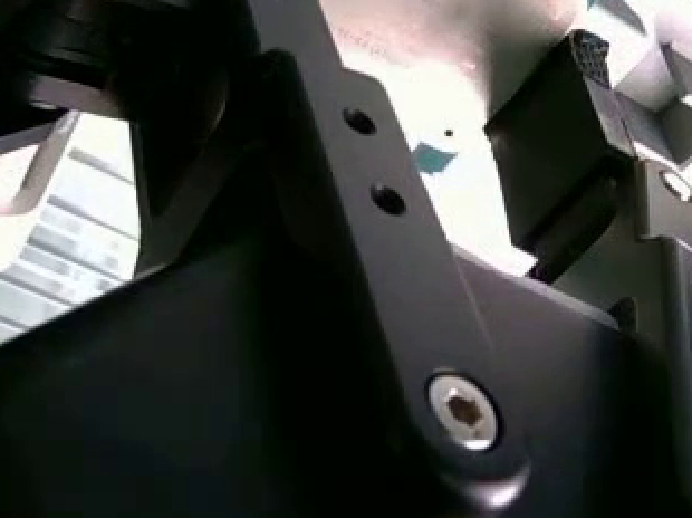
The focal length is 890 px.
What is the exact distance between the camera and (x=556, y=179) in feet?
0.48

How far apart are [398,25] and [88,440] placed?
0.11 meters

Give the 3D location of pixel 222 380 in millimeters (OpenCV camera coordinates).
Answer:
(-10, 10, 72)

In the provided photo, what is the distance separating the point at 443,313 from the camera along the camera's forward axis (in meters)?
0.08

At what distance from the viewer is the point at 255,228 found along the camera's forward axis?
87 millimetres

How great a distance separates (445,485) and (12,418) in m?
0.03

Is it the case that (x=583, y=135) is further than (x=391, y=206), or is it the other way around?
(x=583, y=135)

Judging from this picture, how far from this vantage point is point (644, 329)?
101 millimetres

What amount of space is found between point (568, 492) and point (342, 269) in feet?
0.09

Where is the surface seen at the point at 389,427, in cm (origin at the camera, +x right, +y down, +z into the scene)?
(0.3, 1.2, 6.7)

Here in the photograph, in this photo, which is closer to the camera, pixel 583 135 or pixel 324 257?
pixel 324 257

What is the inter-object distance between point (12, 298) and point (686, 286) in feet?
1.67

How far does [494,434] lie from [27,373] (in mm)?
35

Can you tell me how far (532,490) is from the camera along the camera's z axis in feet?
0.26

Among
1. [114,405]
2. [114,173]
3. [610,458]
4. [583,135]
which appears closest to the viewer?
[114,405]

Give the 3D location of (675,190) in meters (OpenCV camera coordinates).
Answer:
(0.047, -0.010, 0.126)

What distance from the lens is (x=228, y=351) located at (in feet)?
0.24

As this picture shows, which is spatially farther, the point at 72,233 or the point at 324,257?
the point at 72,233

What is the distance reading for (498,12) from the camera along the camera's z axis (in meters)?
0.15

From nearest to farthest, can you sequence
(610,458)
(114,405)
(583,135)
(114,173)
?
(114,405)
(610,458)
(583,135)
(114,173)

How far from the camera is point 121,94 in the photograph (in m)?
0.11

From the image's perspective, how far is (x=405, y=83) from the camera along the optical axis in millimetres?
158
